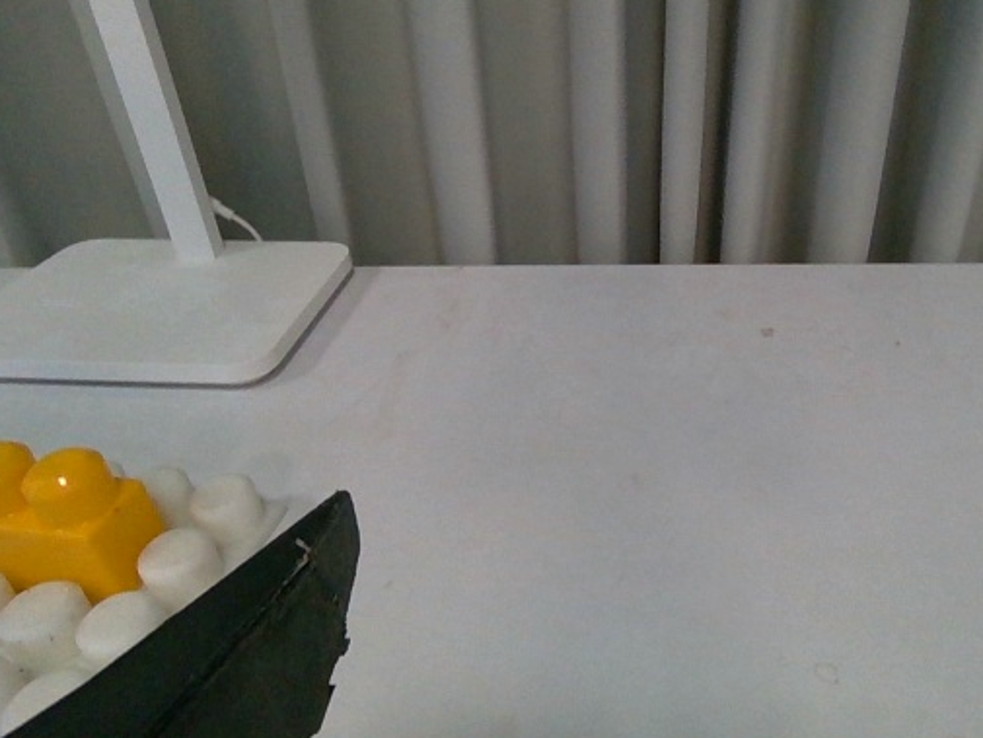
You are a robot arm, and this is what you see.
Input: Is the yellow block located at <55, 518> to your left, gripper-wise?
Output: yes
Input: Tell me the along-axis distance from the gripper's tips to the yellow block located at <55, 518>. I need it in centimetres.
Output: 12.0
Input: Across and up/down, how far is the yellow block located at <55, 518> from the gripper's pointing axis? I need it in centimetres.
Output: left by 19.4; down by 11.6
